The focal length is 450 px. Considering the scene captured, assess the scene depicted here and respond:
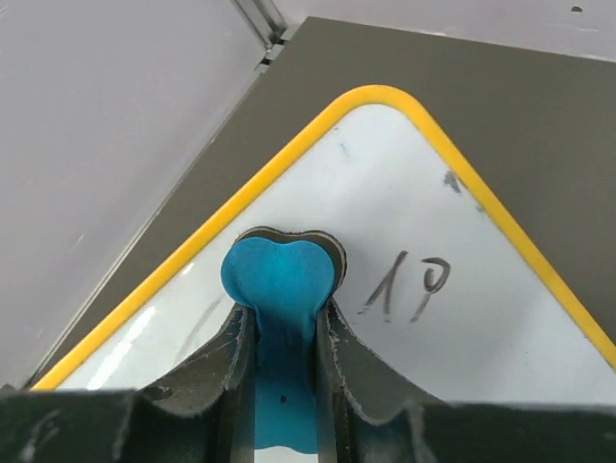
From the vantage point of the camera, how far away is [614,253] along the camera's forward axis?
0.248 metres

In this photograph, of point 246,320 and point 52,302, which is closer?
point 246,320

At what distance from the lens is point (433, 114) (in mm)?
351

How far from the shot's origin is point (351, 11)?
44.1 centimetres

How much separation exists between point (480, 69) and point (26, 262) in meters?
0.476

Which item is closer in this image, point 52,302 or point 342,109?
point 342,109

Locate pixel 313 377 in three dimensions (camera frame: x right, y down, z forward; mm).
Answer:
(2, 42, 127)

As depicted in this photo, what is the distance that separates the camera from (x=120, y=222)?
0.510m

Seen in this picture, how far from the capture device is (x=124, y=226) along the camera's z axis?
513mm

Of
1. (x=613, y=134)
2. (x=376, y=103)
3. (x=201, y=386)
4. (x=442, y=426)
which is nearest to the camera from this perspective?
(x=442, y=426)

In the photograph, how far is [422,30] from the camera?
0.399 m

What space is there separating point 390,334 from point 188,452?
0.120 m

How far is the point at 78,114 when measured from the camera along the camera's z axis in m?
0.442

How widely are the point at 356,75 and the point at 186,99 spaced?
0.210 metres

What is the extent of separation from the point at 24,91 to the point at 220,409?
1.453 feet

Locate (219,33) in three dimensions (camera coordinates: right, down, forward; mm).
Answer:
(-100, -224, 507)

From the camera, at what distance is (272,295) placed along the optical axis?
126 mm

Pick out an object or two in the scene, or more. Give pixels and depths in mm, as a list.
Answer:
- blue eraser (280, 283): 125 mm
